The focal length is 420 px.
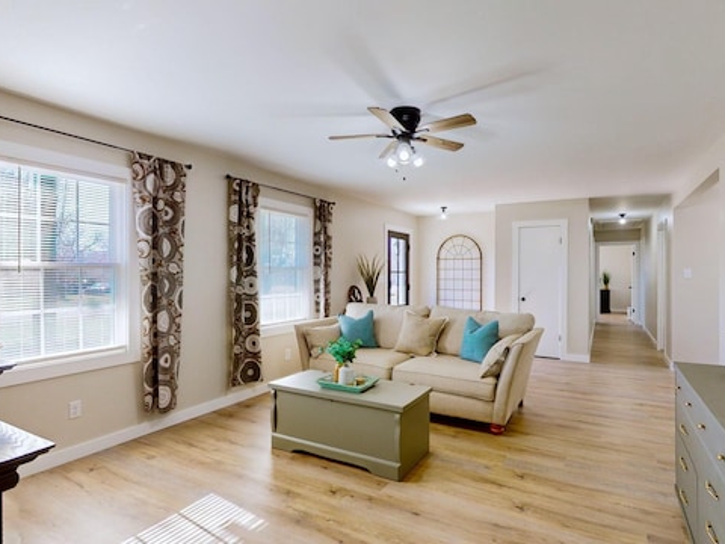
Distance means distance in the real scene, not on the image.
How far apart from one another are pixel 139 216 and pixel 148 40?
5.41 feet

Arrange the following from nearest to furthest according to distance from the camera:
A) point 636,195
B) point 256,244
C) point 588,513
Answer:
1. point 588,513
2. point 256,244
3. point 636,195

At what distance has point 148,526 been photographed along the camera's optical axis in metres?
2.30

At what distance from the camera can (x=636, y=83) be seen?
237 cm

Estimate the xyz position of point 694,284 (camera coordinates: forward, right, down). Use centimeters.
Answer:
(479, 397, 15)

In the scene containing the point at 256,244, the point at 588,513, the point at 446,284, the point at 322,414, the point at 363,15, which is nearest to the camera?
the point at 363,15

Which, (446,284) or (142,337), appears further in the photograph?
(446,284)

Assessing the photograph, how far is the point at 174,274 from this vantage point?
3.66m

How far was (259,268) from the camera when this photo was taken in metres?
4.57

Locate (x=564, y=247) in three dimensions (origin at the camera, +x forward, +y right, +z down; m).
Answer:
(6.01, 2.97, -0.36)

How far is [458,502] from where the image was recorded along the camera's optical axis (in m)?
2.41

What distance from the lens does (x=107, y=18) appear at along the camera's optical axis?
196 centimetres

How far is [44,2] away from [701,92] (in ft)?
11.3

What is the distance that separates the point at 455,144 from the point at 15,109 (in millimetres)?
2864

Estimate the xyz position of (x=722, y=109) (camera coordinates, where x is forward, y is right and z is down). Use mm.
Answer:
(2656, 2402, -1081)

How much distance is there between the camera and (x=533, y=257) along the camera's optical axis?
248 inches

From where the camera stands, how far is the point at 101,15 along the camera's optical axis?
194 cm

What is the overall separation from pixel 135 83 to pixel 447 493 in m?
3.07

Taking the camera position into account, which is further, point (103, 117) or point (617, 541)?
point (103, 117)

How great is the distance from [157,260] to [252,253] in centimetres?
99

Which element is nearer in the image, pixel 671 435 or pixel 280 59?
pixel 280 59

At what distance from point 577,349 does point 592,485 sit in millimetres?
3823

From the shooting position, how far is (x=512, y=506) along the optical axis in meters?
2.34
